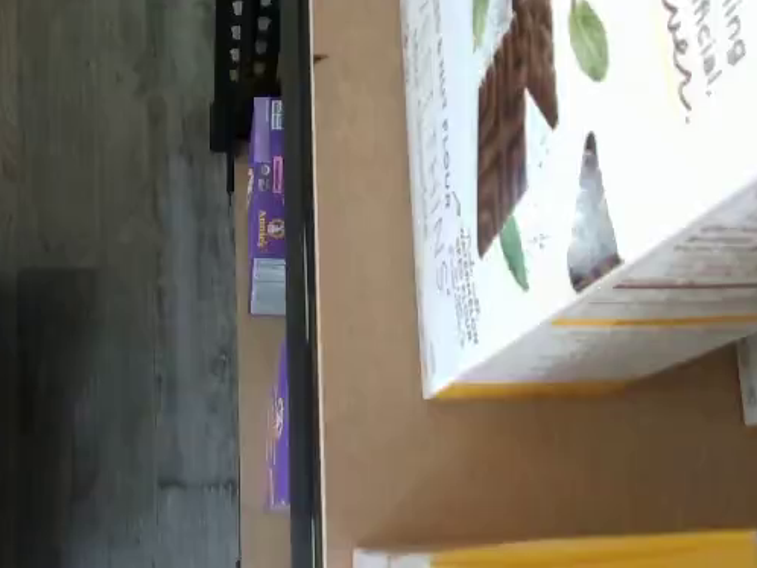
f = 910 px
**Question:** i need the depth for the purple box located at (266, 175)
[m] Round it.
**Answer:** Looks like 0.75 metres.

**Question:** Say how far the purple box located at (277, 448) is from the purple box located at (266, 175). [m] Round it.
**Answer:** Looks like 0.22 metres.

